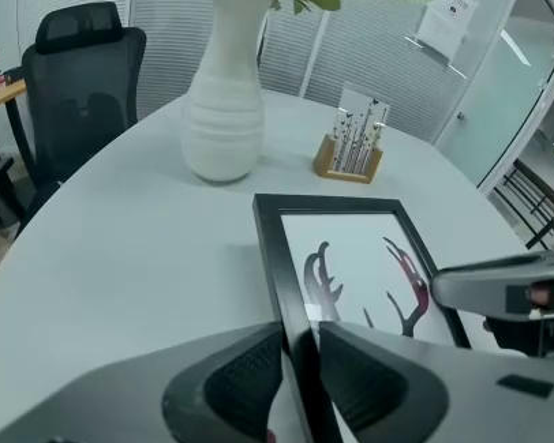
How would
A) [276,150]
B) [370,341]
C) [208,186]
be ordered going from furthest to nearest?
[276,150]
[208,186]
[370,341]

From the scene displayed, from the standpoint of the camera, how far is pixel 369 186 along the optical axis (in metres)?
0.330

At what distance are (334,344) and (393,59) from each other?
1.473 metres

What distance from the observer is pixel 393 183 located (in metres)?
0.362

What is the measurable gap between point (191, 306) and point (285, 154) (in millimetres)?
279

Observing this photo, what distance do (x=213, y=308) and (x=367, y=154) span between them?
12.38 inches

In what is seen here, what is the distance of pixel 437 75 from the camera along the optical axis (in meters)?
0.925

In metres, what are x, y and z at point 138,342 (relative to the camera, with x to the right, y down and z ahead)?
(-0.097, 0.083, 0.118)

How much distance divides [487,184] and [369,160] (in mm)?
2185

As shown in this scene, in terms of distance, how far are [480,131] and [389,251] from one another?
98.25 inches

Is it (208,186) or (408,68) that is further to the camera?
(408,68)

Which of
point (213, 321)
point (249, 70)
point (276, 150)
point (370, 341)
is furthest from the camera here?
point (276, 150)

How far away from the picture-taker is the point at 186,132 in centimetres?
20.4

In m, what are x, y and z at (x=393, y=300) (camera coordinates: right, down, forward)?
(0.084, 0.059, 0.131)

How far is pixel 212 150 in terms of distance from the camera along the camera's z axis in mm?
210

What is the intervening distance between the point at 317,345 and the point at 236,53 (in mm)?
246

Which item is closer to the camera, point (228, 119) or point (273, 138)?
point (228, 119)

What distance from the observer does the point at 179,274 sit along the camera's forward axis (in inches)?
6.37

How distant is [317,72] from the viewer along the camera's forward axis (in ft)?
3.361

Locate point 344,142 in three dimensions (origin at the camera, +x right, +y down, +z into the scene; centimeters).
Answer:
(10.3, -12.3, 29.4)

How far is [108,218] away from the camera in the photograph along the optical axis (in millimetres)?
182

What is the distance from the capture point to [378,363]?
0.199 ft

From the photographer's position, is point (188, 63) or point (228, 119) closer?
point (228, 119)
